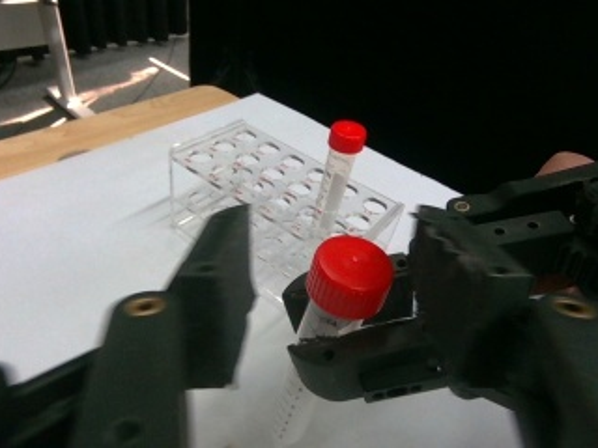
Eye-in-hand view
The range from the camera to the spot at (x=298, y=94) is 1.31 m.
Measured from the camera, the farther of the spot at (x=270, y=88) and the spot at (x=165, y=129) is the spot at (x=270, y=88).
Seen from the camera, the spot at (x=240, y=96) lies at a depth of 1.51 m.
Along the camera's viewing axis, the spot at (x=184, y=58) is 2.17 m out.
The actual distance between the spot at (x=398, y=79) and the spot at (x=298, y=94) is close to 0.40 m.
Seen from the camera, the spot at (x=398, y=79) lies at a depth of 1.01 m.
